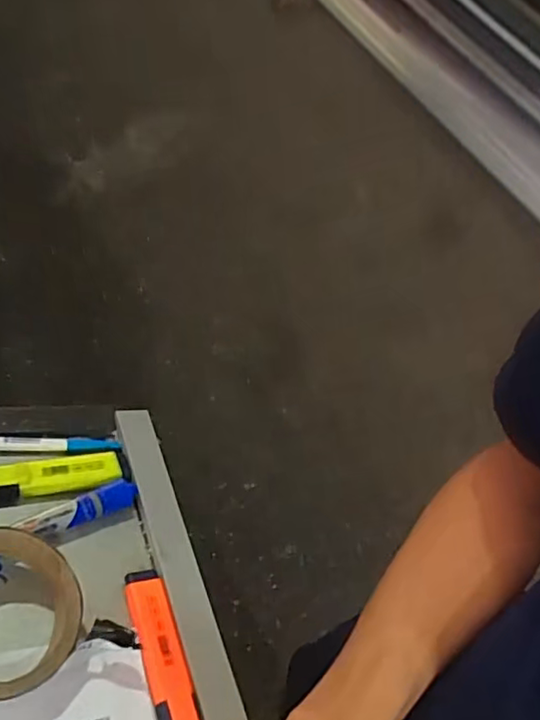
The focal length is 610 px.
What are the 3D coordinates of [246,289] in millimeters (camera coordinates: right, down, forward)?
(-86, -215, 2038)

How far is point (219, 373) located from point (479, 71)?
1361 mm

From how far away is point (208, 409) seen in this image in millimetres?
1623

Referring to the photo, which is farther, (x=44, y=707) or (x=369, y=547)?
(x=369, y=547)

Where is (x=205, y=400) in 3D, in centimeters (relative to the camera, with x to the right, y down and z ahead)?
(-17.7, 11.5, 163.5)

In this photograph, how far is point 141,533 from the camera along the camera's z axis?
415 mm

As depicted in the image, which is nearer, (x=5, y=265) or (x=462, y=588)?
(x=462, y=588)

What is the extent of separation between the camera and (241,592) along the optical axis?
131.3cm

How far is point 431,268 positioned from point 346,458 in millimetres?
682

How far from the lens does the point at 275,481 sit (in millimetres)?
1528

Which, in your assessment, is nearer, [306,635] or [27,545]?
[27,545]

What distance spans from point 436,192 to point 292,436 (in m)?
0.855

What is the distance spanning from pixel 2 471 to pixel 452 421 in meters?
1.498

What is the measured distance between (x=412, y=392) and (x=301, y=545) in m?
0.593

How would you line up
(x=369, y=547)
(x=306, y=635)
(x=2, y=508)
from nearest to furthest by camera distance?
(x=2, y=508) → (x=306, y=635) → (x=369, y=547)

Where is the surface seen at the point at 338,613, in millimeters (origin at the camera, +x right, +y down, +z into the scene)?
(150, 563, 1321)

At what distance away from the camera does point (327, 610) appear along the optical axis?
132.5cm

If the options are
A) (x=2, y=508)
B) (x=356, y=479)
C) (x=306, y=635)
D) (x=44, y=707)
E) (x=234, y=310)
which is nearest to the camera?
(x=44, y=707)

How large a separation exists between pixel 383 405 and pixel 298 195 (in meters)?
0.643

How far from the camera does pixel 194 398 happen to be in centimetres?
162.5

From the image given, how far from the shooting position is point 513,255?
1990 millimetres

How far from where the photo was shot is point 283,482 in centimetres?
153.5

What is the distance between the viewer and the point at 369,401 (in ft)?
5.740
